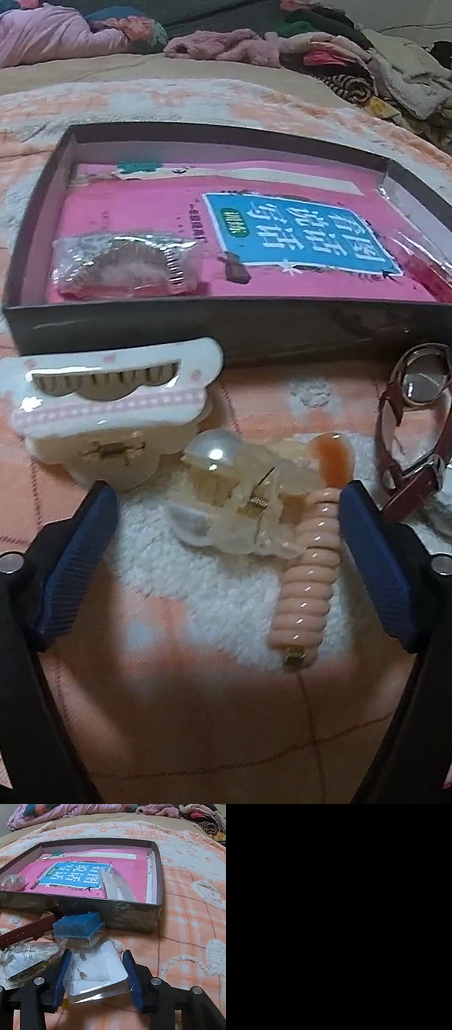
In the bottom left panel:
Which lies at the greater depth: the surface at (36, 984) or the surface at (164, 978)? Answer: My answer is the surface at (164, 978).
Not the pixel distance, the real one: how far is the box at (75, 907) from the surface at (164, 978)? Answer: roughly 112 mm
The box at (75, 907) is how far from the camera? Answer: Approximately 144 mm.
